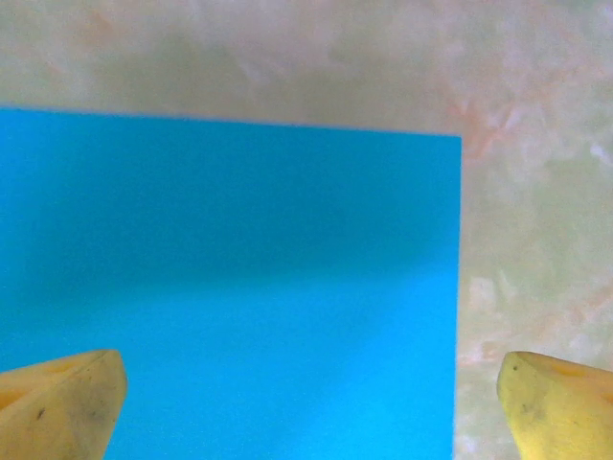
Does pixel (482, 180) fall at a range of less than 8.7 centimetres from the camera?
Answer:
No.
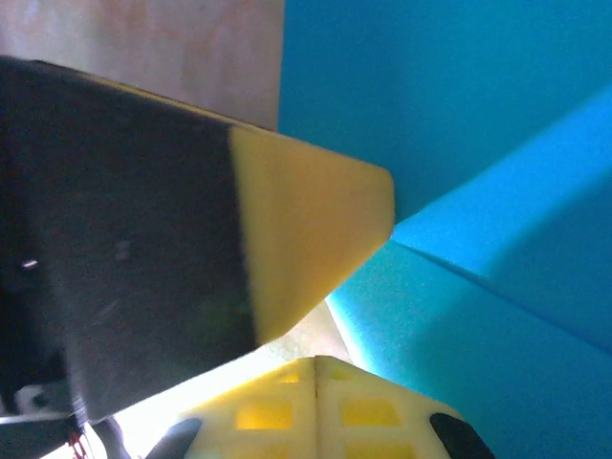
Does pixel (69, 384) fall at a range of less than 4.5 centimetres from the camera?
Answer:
No.
